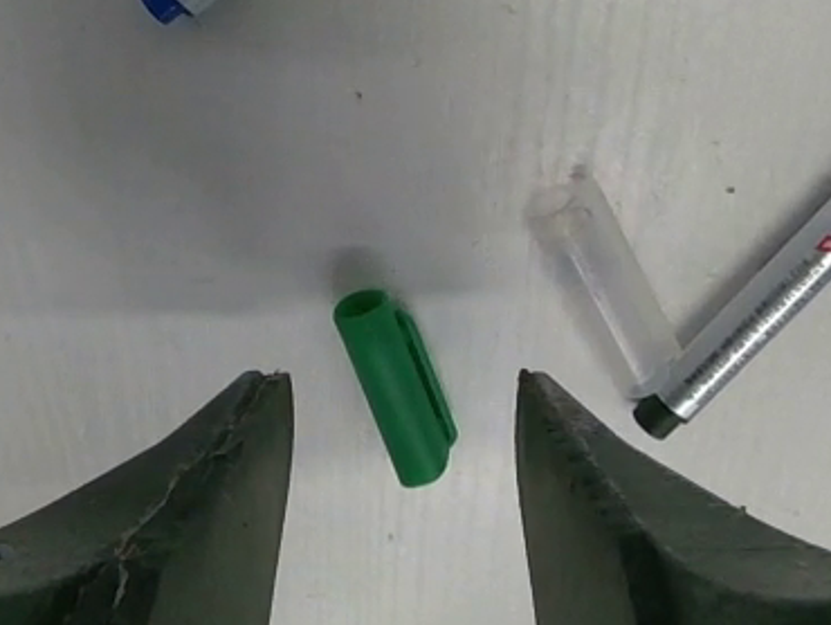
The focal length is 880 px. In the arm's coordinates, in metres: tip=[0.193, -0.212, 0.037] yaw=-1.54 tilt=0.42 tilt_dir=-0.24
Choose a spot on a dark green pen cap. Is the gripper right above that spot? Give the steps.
Dark green pen cap: pixel (382, 340)
Going straight down, the gripper lands at: (392, 342)
Offset right in the image ≈ -0.002 m
Offset up in the image ≈ 0.001 m
Image right, in the arm's axes = (cos(yaw), sin(yaw)) = (cos(-1.54), sin(-1.54)) = (0.031, -1.000)
Image up, in the arm's axes = (-sin(yaw), cos(yaw)) = (1.000, 0.031)
Move = offset right × image right + offset up × image up = -0.002 × (0.031, -1.000) + 0.001 × (1.000, 0.031) = (0.001, 0.002) m
Goal = tip + move = (0.193, -0.212) + (0.001, 0.002) = (0.194, -0.210) m
Length of the move = √(0.001² + 0.002²) = 0.002 m
Lined up (within 0.02 m)? 0.002 < 0.02, so yes
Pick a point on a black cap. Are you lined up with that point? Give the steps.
Black cap: pixel (656, 419)
Going straight down, the gripper lands at: (392, 342)
Offset right in the image ≈ 0.053 m
Offset up in the image ≈ -0.021 m
Image right, in the arm's axes = (cos(yaw), sin(yaw)) = (cos(-1.54), sin(-1.54)) = (0.031, -1.000)
Image up, in the arm's axes = (-sin(yaw), cos(yaw)) = (1.000, 0.031)
Move = offset right × image right + offset up × image up = 0.053 × (0.031, -1.000) + (-0.021) × (1.000, 0.031) = (-0.019, -0.054) m
Goal = tip + move = (0.193, -0.212) + (-0.019, -0.054) = (0.174, -0.266) m
Length of the move = √((-0.019)² + (-0.054)²) = 0.057 m
Lined up (within 0.02 m)? 0.057 ≥ 0.02, so no
